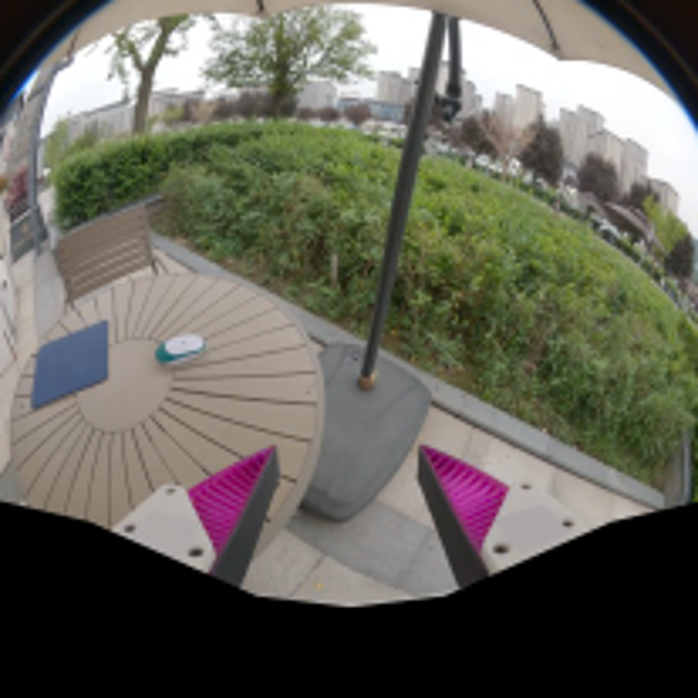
Give the depth of the parasol pole @ <406, 200> relative to the camera. Tell me briefly.
It's about 73.2 cm away.

How far away does the wooden chair @ <109, 257> sit from the point where this was shot? Tell me briefly.
Maybe 87.8 cm.

Looking at this photo, what's the depth of the small light-coloured mouse @ <183, 352>? Tell me briefly.
48.8 cm.

Is the round slatted wooden table @ <177, 419> more in the foreground than the green hedge @ <480, 251>? Return a boolean.
true

how far is it the parasol pole @ <406, 200> to the small light-coloured mouse @ <183, 352>
Tell me briefly.
It comes to 67.1 cm.

Check whether the distance from the camera to point <160, 210> is below 100 cm. Return a boolean.
false

Give me the direct distance from the green hedge @ <480, 251> to the wooden chair @ <109, 257>. Tell me briefly.
Looks like 179.1 cm.

